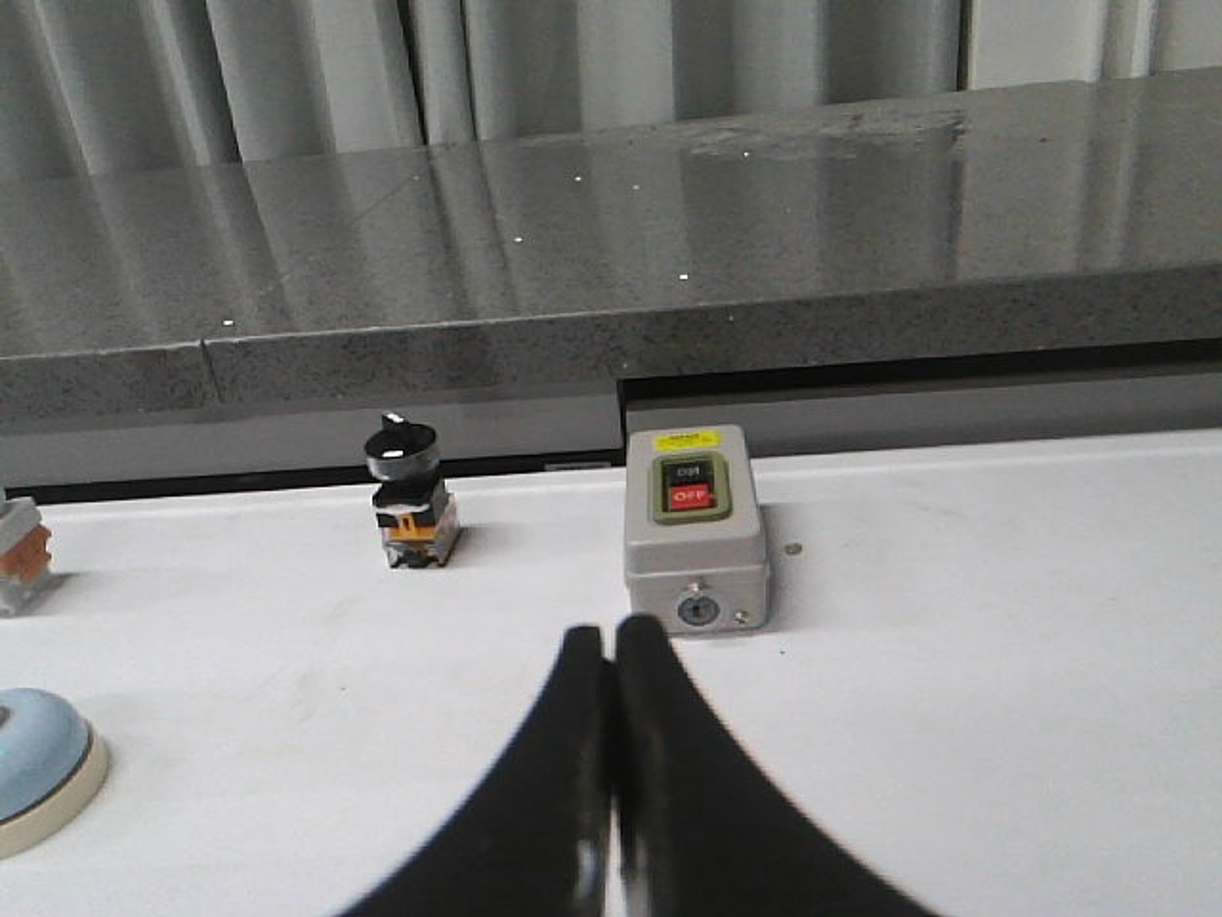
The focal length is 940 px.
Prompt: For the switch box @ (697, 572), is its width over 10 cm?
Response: No.

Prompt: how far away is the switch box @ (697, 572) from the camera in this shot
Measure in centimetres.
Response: 37.8

